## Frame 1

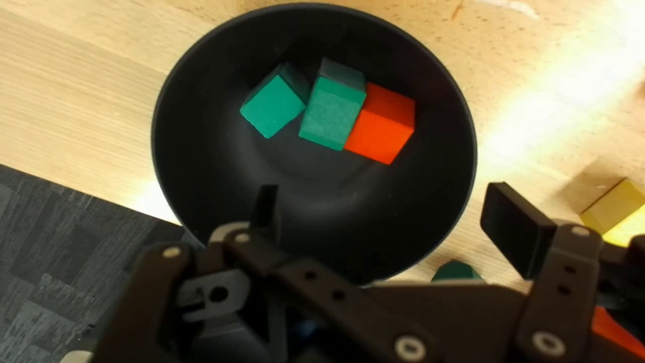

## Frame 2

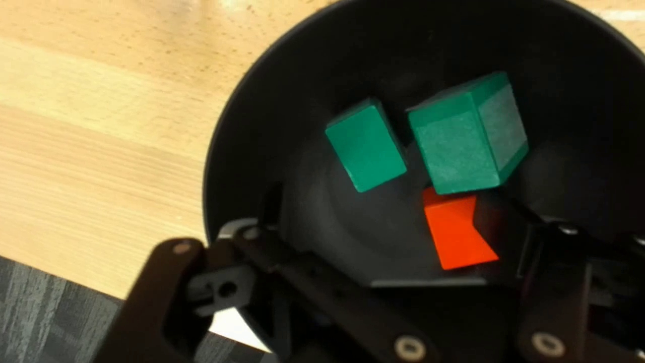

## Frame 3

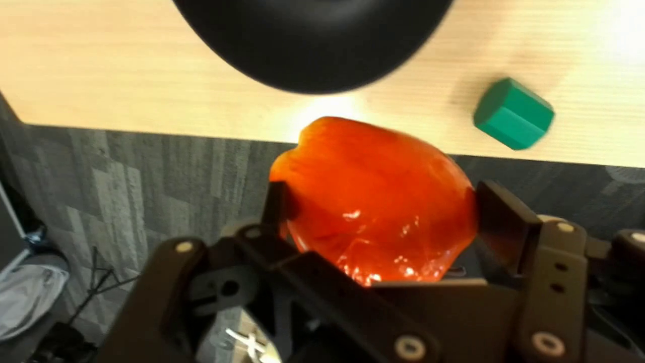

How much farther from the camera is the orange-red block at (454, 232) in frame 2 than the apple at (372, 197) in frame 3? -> 0.038 meters.
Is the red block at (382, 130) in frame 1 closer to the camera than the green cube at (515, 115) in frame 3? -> Yes.
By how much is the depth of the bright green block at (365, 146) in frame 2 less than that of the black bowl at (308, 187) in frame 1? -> 0.094 meters.
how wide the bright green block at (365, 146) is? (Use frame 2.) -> 0.028 meters.
